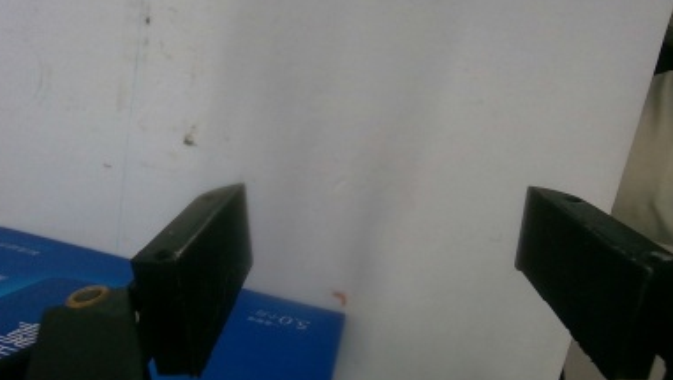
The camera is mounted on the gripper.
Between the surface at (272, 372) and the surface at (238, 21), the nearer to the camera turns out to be the surface at (272, 372).
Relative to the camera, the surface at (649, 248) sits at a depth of 6.8 centimetres.
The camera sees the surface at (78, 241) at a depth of 25.2 centimetres.
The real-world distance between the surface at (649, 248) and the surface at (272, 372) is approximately 15.4 centimetres.
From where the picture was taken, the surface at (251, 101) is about 23.0 centimetres away.
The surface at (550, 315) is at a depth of 22.6 centimetres.
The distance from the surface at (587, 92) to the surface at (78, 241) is 32.6 centimetres.
